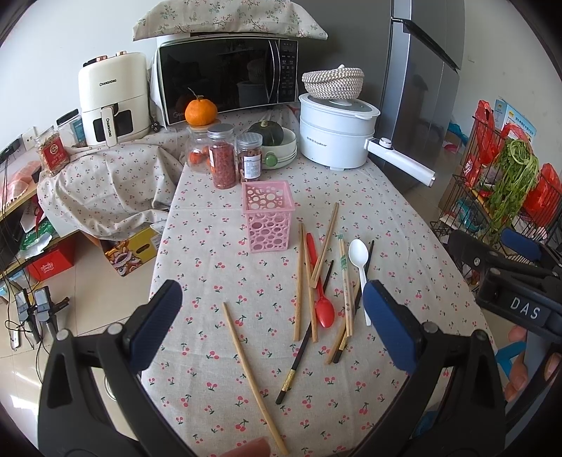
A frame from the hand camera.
Can the camera see the lone wooden chopstick right now? Yes or no? Answer: Yes
Of the surface at <273, 54> and the pink perforated holder, which has the smaller depth? Answer: It looks like the pink perforated holder is nearer.
Give an estimate of the distance between the surface at <229, 50> and the surface at <342, 213>. (in meters) Answer: roughly 0.545 m
Is it the surface at <170, 85> or the surface at <421, 109> that's closer to the camera? Answer: Pretty sure it's the surface at <170, 85>.
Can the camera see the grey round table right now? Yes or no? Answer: No
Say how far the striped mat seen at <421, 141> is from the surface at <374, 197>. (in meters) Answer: I can't find the striped mat in this picture.
